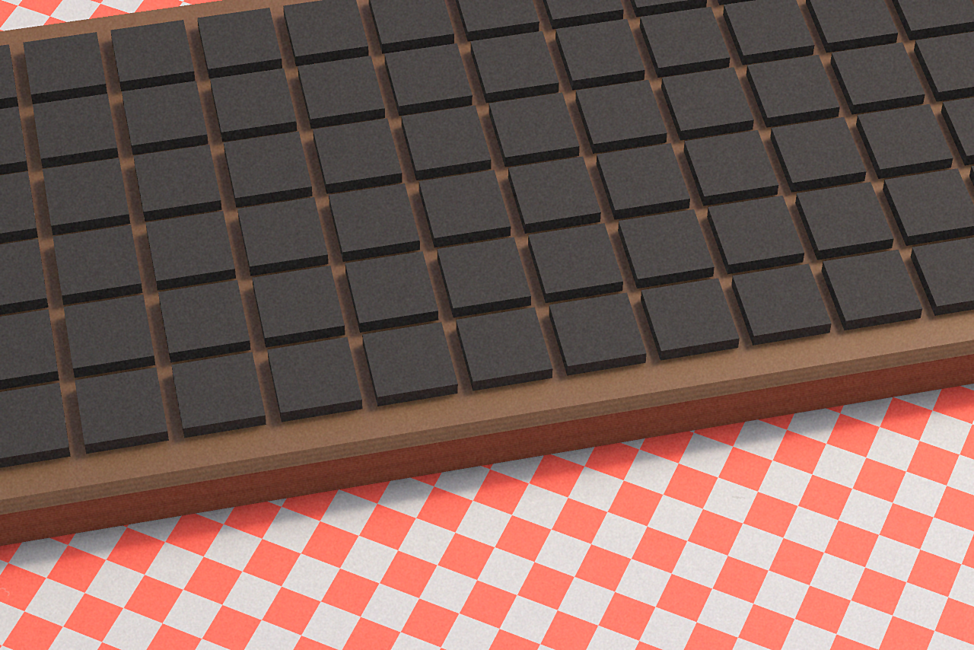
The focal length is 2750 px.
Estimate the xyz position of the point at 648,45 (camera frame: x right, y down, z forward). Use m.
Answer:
(0.035, -0.061, 0.598)

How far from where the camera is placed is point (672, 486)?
0.54 meters

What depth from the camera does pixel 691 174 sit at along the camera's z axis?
0.58 m

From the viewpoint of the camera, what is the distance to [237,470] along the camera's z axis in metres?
0.53

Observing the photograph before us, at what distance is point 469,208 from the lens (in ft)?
1.85

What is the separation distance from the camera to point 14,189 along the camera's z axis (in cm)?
56.7

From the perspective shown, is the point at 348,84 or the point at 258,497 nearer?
the point at 258,497

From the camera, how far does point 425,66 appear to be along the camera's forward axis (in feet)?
1.94

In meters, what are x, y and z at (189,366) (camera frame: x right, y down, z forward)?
(-0.058, 0.008, 0.538)

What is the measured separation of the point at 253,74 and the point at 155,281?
58 mm

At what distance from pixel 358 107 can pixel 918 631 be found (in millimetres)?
163

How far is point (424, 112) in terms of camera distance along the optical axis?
58.7cm

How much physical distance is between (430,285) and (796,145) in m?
0.09

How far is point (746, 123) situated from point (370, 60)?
82 mm

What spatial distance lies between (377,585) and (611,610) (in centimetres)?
4.5

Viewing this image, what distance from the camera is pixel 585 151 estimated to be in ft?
1.90

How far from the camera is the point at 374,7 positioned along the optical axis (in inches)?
23.72

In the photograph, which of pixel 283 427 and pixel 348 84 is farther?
pixel 348 84

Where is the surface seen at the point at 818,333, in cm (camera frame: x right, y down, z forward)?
(6.6, 0.2, 54.9)

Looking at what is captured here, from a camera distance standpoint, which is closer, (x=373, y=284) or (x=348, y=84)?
(x=373, y=284)

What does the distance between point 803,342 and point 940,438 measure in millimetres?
34
